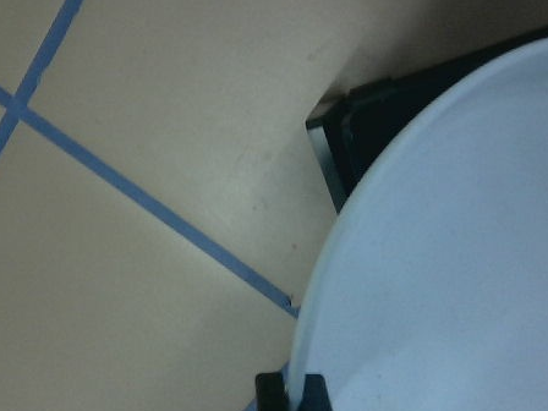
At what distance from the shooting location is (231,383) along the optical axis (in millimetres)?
372

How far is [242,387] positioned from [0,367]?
17.6 cm

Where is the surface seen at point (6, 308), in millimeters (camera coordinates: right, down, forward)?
(-183, 71, 381)

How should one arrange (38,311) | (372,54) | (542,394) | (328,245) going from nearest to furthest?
(328,245)
(542,394)
(372,54)
(38,311)

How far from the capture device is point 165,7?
30.8 cm

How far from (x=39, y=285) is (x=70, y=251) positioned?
3.6cm

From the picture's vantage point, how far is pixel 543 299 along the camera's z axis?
0.202 m

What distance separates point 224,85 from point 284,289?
12.7cm

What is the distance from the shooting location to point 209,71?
0.315 metres

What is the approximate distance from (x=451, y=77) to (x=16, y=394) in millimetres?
358

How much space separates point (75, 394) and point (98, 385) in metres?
0.020

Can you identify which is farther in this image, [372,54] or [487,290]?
[372,54]

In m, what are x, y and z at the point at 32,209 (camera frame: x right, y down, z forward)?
(-0.154, 0.003, 0.355)

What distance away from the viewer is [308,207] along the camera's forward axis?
12.97 inches

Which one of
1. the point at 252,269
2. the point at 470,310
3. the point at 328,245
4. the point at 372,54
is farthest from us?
the point at 252,269

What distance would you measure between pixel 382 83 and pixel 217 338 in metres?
0.187

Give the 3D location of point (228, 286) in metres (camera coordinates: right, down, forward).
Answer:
(-0.029, 0.051, 0.351)

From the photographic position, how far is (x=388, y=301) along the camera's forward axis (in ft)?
0.583

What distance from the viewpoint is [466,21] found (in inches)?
11.39

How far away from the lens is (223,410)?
37.9 centimetres

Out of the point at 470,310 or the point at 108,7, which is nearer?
the point at 470,310

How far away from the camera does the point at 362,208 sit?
0.158 m

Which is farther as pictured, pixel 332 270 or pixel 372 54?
pixel 372 54
